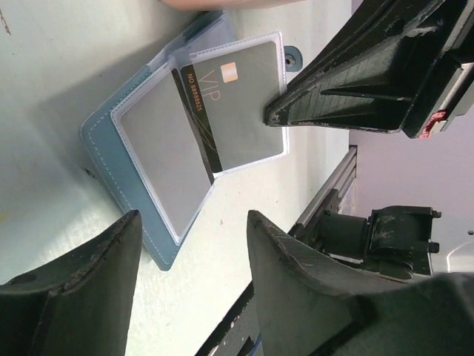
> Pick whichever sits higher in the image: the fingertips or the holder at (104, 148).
The holder at (104, 148)
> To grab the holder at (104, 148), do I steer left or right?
Left
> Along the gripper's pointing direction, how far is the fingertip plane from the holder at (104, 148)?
Approx. 22 millimetres
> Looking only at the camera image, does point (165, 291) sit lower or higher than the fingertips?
Lower
